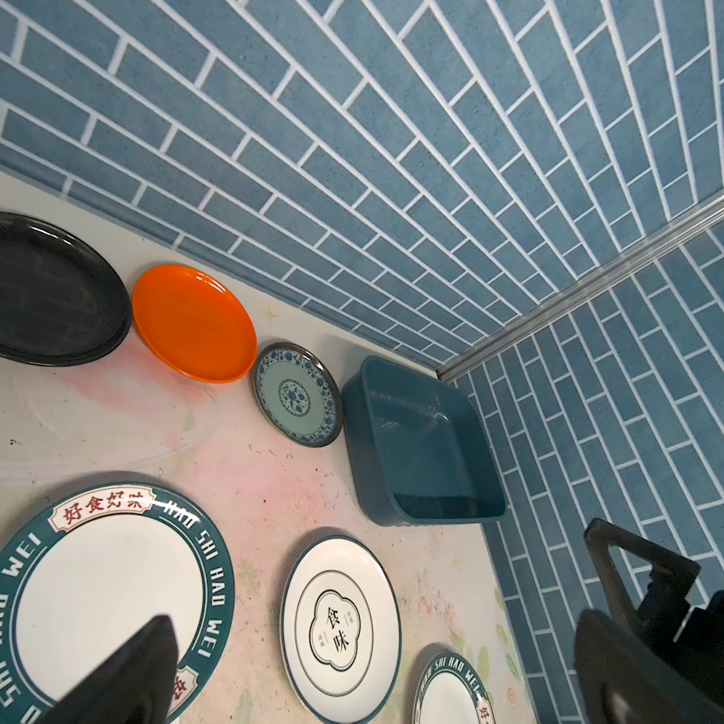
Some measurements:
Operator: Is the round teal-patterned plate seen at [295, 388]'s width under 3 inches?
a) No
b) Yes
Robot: a
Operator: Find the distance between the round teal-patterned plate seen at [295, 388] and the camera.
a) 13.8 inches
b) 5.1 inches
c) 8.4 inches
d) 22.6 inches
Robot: d
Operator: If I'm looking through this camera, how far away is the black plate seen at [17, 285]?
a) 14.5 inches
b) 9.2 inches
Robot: a
